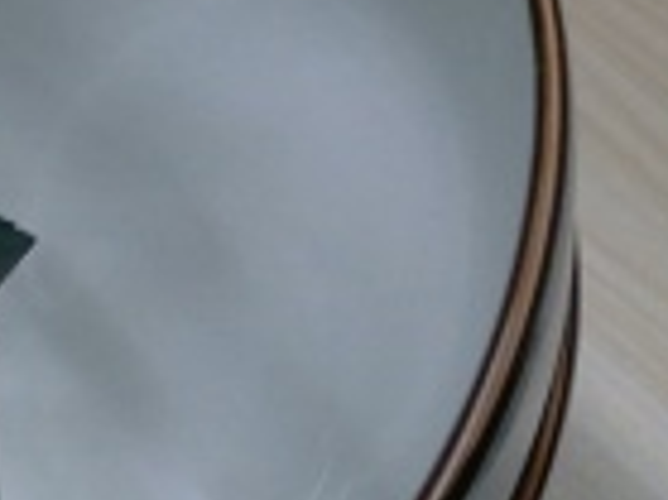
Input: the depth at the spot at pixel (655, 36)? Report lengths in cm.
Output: ~26.4 cm
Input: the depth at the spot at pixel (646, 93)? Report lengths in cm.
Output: ~25.3 cm
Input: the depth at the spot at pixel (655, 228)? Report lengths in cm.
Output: ~23.0 cm
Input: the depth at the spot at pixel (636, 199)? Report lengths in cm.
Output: ~23.5 cm
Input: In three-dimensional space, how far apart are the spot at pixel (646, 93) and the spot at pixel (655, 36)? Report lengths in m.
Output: ~0.020 m
